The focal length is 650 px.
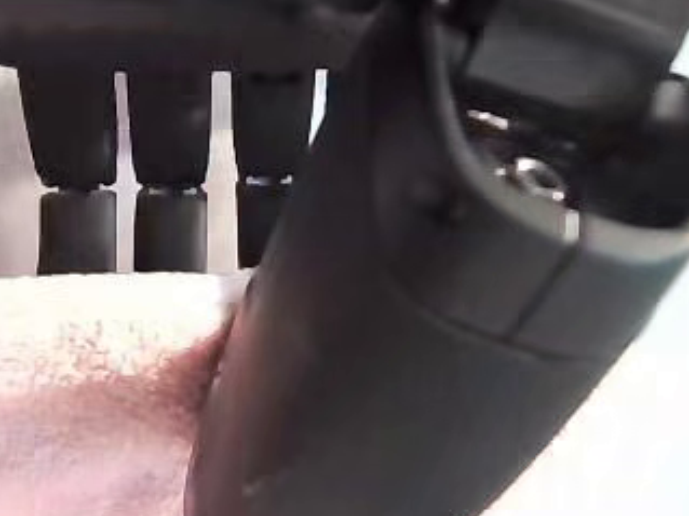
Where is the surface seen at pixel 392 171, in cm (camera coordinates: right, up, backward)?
(0.4, 0.7, -5.6)

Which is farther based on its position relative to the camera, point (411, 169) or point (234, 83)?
point (234, 83)

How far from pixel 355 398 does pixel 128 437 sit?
0.052 m

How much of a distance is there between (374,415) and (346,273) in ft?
0.056

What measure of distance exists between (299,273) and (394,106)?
0.068 ft

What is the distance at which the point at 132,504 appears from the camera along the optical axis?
4.34 inches

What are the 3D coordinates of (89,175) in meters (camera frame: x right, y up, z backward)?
(-0.058, 0.019, -0.141)

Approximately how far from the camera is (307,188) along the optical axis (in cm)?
6.6

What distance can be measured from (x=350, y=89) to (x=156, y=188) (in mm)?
93

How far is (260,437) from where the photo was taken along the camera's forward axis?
3.16 inches

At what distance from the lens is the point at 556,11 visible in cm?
5.2

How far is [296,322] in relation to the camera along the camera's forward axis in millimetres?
69

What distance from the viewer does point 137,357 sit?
3.85 inches

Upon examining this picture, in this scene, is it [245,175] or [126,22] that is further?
[245,175]

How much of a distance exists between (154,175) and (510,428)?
0.326ft

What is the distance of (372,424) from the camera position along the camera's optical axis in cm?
7.1

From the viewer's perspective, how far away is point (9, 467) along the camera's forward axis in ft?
0.340

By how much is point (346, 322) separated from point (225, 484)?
38 millimetres

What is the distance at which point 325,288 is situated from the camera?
64mm

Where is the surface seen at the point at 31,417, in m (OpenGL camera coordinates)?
(-0.050, -0.026, -0.098)

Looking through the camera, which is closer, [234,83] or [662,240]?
[662,240]
